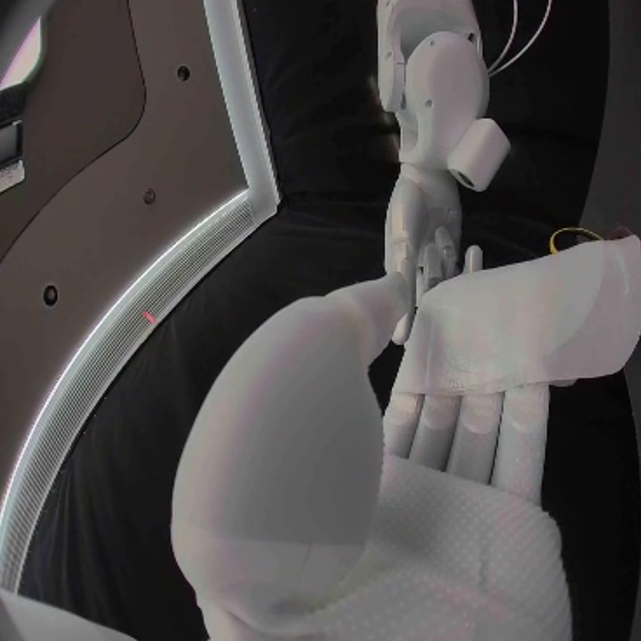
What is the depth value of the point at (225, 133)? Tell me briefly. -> Looks like 1.21 meters.
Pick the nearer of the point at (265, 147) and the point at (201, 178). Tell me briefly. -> Going with the point at (201, 178).
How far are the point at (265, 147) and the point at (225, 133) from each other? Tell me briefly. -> About 0.28 meters apart.
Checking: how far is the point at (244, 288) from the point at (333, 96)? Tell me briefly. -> It's about 0.89 meters.
